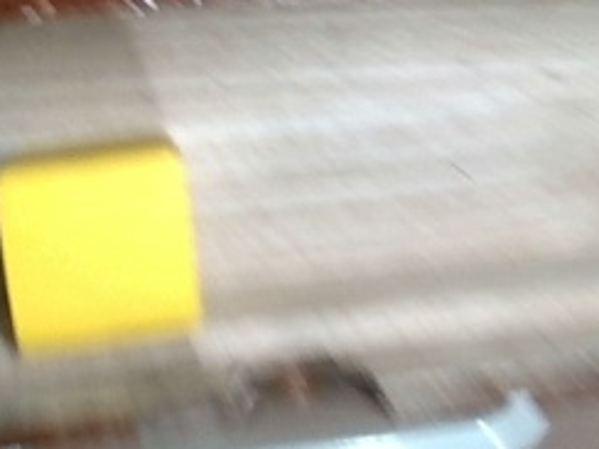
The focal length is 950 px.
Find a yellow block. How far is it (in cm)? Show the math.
Position in the image: (92, 224)
Edges: (84, 149), (112, 344)
Apparent span = √((112 - 84)² + (344 - 149)²) = 197 px
Real span ≈ 5.7 cm
Distance from the camera = focal length × real span / apparent span = 950 × 5.7 / 197 = 27.5 cm
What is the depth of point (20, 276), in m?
0.269
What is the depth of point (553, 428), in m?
0.366
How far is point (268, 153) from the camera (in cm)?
30.3
